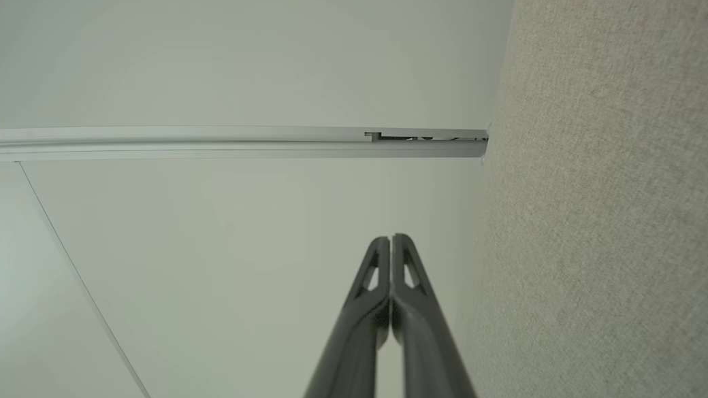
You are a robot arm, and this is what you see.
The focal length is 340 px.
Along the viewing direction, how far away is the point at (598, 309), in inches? 6.6 inches.
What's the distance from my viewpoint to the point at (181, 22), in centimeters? 54.2 centimeters.
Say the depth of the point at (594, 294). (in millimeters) 172 millimeters.
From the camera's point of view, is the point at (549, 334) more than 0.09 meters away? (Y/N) Y.
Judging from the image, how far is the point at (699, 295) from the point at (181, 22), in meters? 0.659 meters.
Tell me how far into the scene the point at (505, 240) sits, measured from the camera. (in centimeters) 29.5 centimeters.
